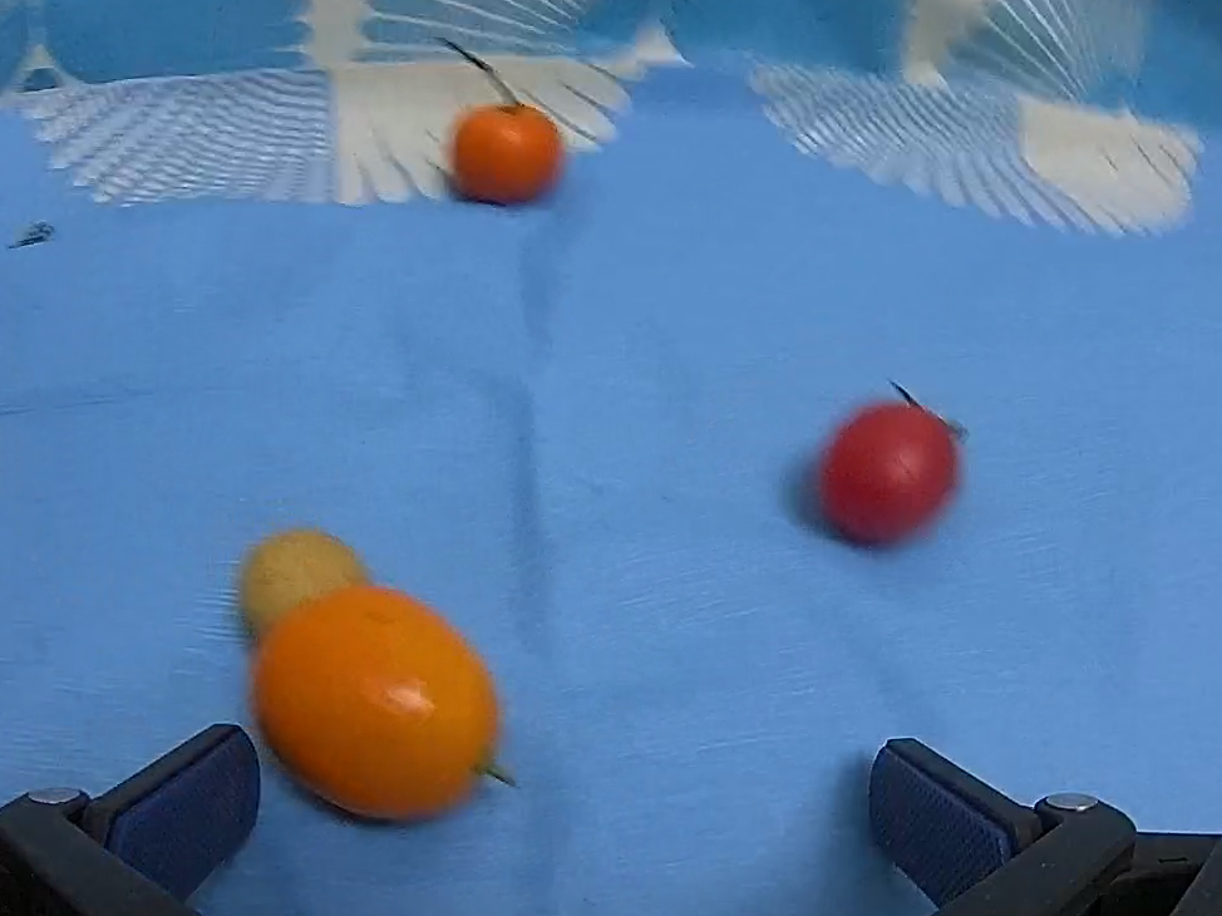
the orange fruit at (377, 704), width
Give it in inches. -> The span of the orange fruit at (377, 704) from edge to edge is 1.5 inches.
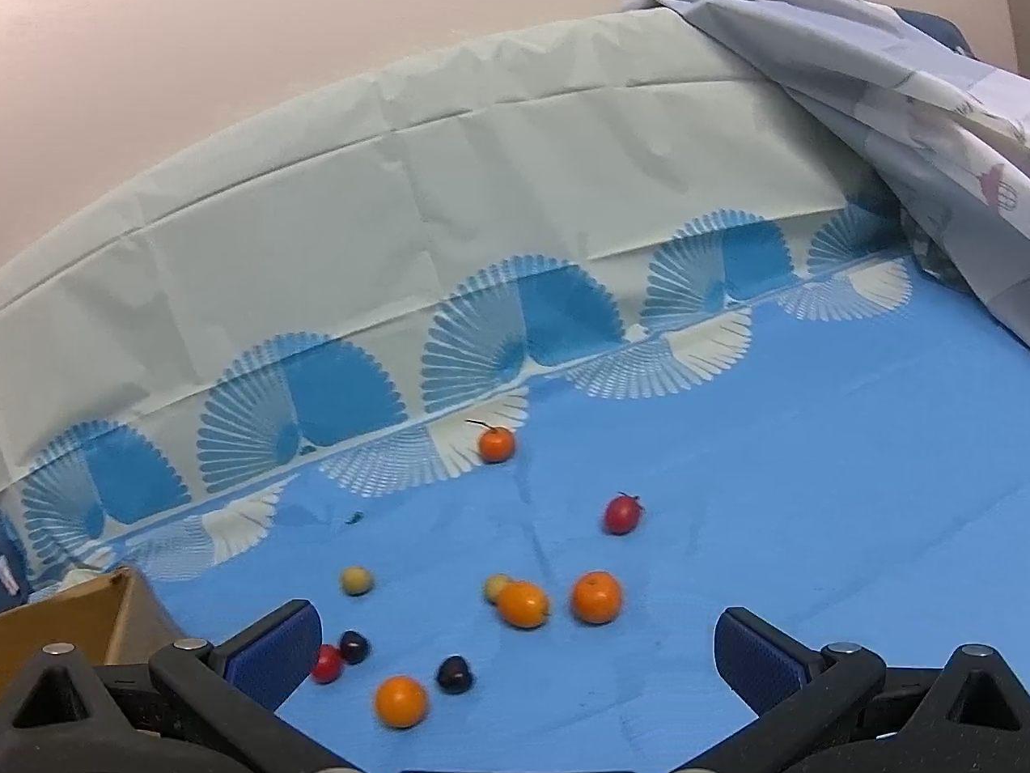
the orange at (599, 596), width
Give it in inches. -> The span of the orange at (599, 596) from edge to edge is 1.4 inches.
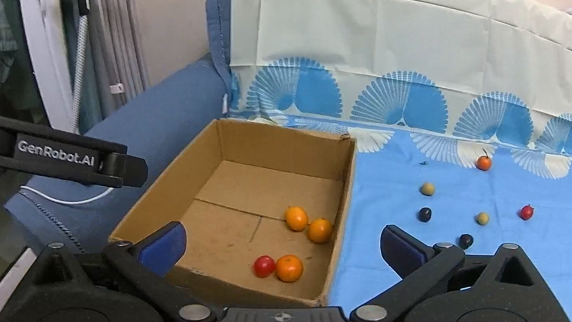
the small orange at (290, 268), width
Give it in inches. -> The span of the small orange at (290, 268) from edge to edge is 1.5 inches.
